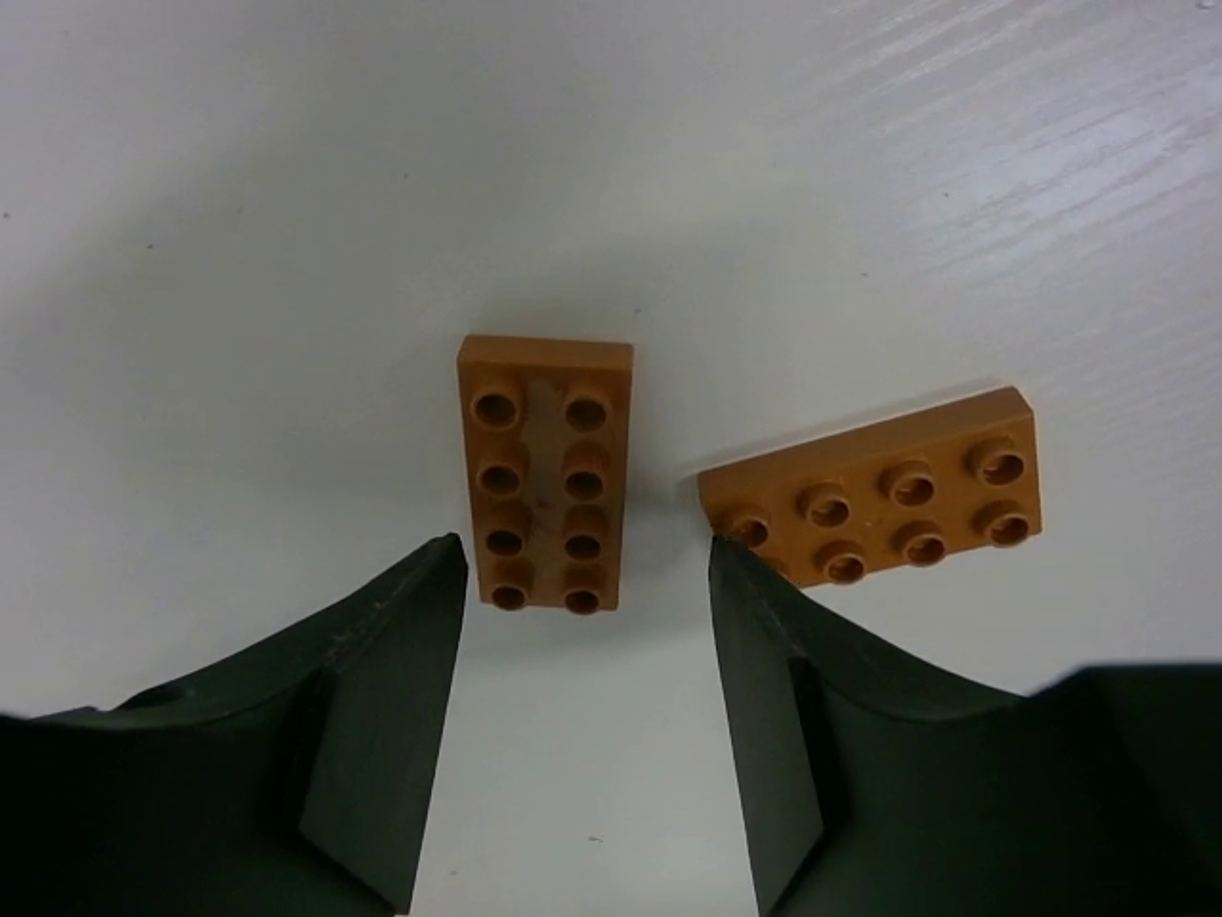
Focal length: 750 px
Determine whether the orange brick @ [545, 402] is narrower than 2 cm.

no

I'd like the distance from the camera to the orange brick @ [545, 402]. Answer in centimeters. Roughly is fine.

14 cm

